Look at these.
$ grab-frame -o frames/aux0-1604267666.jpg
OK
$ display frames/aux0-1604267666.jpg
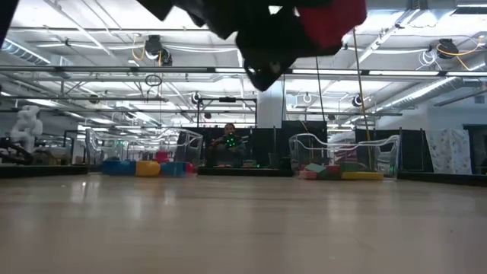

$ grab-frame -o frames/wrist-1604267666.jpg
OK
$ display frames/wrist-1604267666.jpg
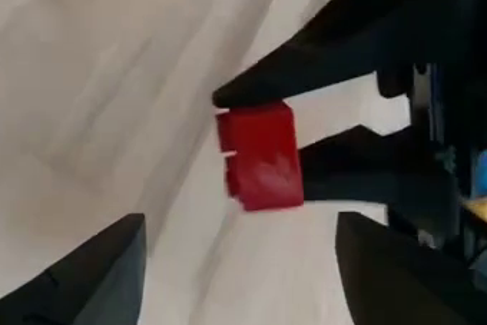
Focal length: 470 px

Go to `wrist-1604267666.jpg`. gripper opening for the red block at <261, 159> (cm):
2.3
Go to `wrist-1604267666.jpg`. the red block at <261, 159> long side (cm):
3.3
